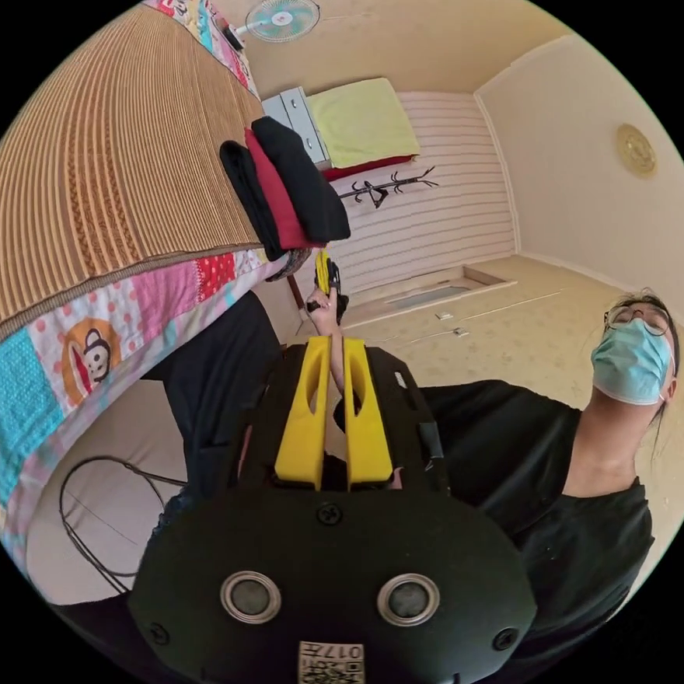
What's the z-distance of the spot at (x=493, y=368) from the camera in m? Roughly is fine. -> I'd estimate 1.1 m.
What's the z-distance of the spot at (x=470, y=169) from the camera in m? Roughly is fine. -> I'd estimate 2.4 m.
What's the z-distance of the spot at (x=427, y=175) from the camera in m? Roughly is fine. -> I'd estimate 2.5 m.
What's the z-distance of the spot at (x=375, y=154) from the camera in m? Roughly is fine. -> I'd estimate 2.1 m.
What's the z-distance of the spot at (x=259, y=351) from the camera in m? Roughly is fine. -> I'd estimate 0.5 m.
